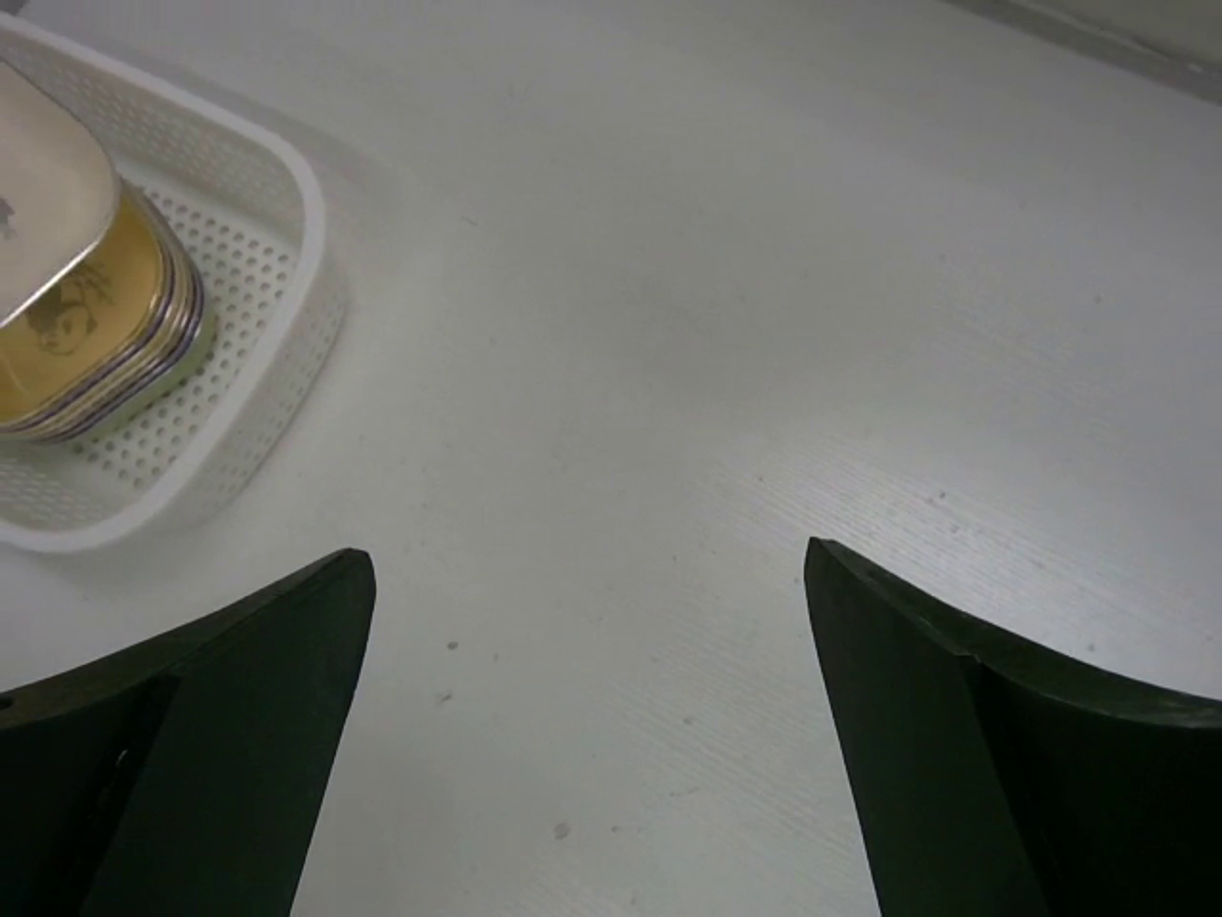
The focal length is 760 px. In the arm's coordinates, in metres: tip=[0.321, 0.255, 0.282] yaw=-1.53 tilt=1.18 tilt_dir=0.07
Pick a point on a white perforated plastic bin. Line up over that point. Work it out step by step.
White perforated plastic bin: at (235, 190)
Spot straight below the gripper: (650, 649)
Offset right in the picture ≈ -0.245 m
Offset up in the picture ≈ 0.275 m
Picture right, in the arm's axes = (cos(yaw), sin(yaw)) = (cos(-1.53), sin(-1.53)) = (0.041, -0.999)
Picture up, in the arm's axes = (-sin(yaw), cos(yaw)) = (0.999, 0.041)
Move = offset right × picture right + offset up × picture up = -0.245 × (0.041, -0.999) + 0.275 × (0.999, 0.041) = (0.265, 0.256) m
Target = tip + move = (0.321, 0.255) + (0.265, 0.256) = (0.586, 0.511) m
Length of the move = √(0.265² + 0.256²) = 0.368 m
Lined up already (within 0.02 m)? 0.368 ≥ 0.02, so no
